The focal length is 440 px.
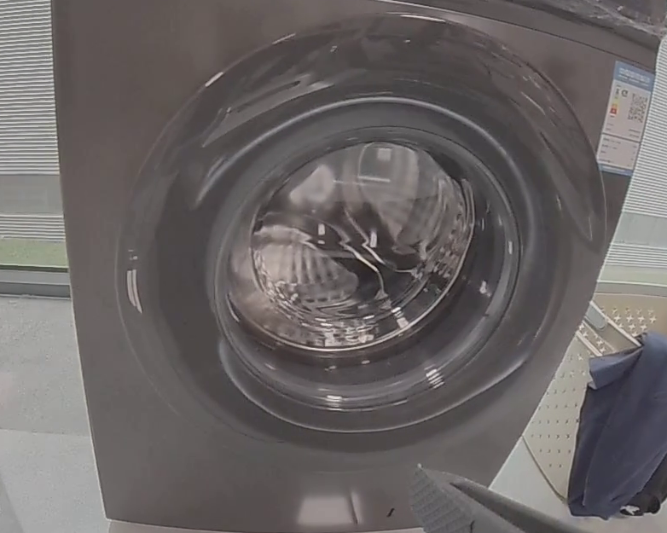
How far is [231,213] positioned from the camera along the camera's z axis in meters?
0.370

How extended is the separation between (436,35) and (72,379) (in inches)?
35.90

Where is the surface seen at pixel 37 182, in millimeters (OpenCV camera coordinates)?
(-776, -229, 999)

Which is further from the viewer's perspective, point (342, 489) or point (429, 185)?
point (342, 489)

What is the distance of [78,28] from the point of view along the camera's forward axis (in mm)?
286

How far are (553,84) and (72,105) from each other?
0.403 meters

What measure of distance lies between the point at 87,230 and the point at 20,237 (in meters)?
0.949

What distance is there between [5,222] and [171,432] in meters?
0.955

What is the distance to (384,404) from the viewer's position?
1.659 ft

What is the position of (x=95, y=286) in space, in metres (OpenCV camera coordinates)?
(-0.228, 0.020, 0.388)

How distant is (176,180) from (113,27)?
0.444ft

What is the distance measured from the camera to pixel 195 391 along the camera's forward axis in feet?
1.419

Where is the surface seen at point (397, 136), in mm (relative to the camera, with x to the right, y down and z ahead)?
(56, -108, 377)

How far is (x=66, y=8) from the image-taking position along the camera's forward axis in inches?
10.87

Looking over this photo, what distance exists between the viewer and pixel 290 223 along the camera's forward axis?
416mm

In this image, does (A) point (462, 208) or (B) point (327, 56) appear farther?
(A) point (462, 208)

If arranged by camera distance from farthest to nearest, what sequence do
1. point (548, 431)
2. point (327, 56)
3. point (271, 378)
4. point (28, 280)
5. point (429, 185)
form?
point (28, 280), point (548, 431), point (271, 378), point (429, 185), point (327, 56)

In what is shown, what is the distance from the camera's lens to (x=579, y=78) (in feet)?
1.309

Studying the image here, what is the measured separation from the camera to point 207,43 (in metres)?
0.316

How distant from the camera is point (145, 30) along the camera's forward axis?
0.299 metres

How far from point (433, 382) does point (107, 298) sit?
1.188 ft

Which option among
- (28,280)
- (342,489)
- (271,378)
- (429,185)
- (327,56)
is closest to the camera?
(327,56)

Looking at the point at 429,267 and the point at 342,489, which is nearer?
the point at 429,267
